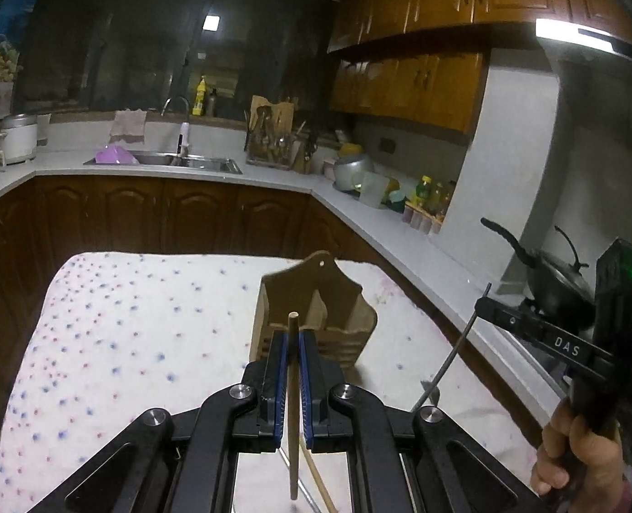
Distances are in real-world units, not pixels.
**I'm wondering how far pixel (237,213) is from pixel (163,168).**
I get 42.2 cm.

**Pixel (224,78) to pixel (139,436), how far?**
It's about 200.2 cm.

**pixel (139,436) or pixel (388,149) nearer to camera**
Pixel (139,436) is in front.

